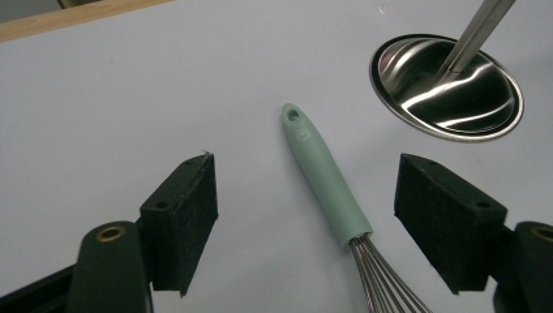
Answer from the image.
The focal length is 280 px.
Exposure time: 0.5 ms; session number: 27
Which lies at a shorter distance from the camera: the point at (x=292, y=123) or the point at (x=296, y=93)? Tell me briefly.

That's the point at (x=292, y=123).

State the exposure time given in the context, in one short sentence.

The exposure time is 0.5 ms.

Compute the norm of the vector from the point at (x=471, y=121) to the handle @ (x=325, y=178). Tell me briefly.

15.8 cm or so.

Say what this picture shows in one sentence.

A whisk with a pale green handle lies on a white surface between two dark gripper fingers, near a shiny round metal object with a rod rising from it.

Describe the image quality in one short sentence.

The image is a little soft and grainy, but the main objects are clear.

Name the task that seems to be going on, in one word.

Grasping

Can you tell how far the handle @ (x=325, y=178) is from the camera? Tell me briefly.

19.6 cm, roughly.

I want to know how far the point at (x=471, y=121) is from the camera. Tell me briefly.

Somewhere near 25.1 cm.

